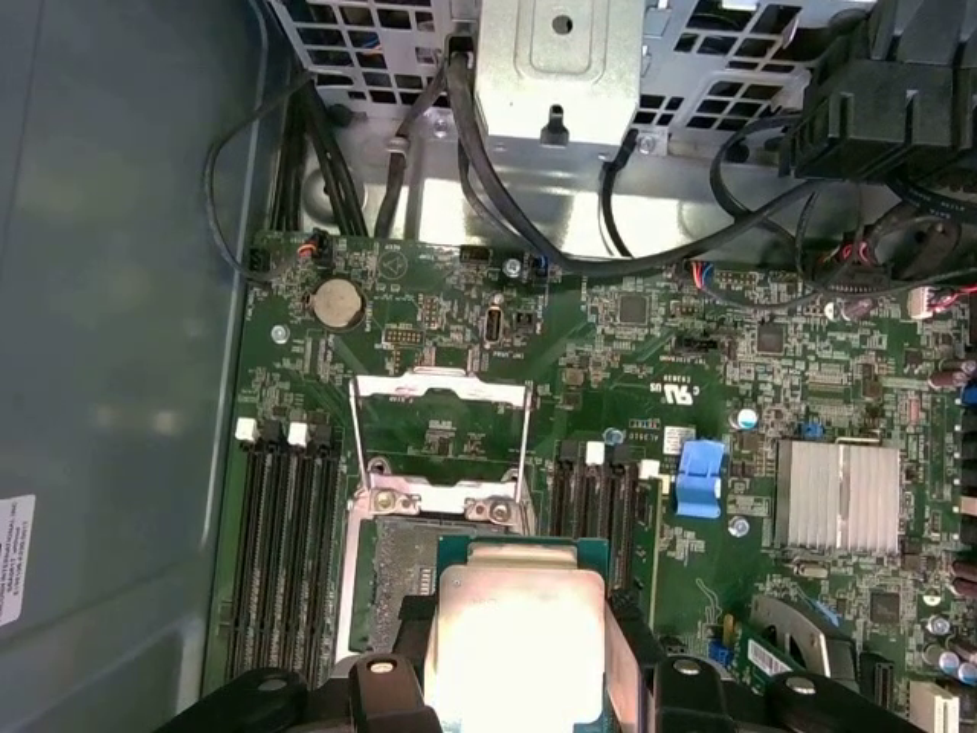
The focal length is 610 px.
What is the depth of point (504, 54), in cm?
17.7
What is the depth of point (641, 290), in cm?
25.5
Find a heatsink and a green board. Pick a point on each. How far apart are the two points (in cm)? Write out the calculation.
Heatsink: at (840, 492), depth ≈ 23.5 cm
Green board: at (638, 358), depth ≈ 25.2 cm
Offset across the image ≈ 9.2 cm
Depth offset = 25.2 − 23.5 = 1.7 cm
Straight-line distance = √(offset across the image² + depth offset²) = √(9.2² + 1.7²) = 9.4 cm
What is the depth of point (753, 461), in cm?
24.7
